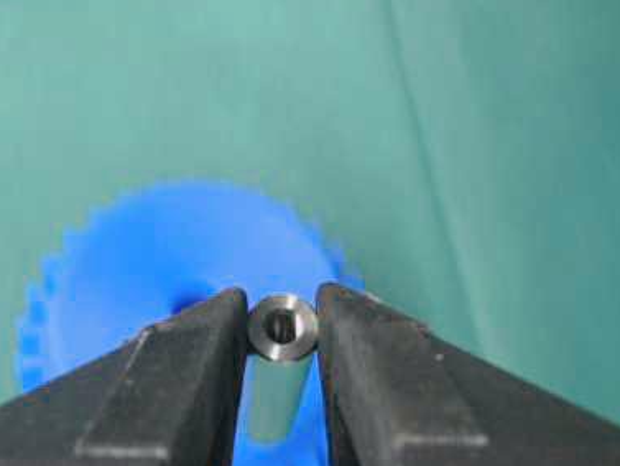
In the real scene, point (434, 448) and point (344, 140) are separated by 22.2 cm, point to point.
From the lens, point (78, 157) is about 29.3 cm away.
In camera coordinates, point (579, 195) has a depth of 30.3 cm.
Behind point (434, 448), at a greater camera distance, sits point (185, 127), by 21.4 cm.
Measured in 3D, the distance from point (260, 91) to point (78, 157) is 5.6 cm.
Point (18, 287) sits 27.7 cm from the camera.
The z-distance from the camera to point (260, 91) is 30.9 cm.
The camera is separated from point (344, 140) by 30.5 cm.
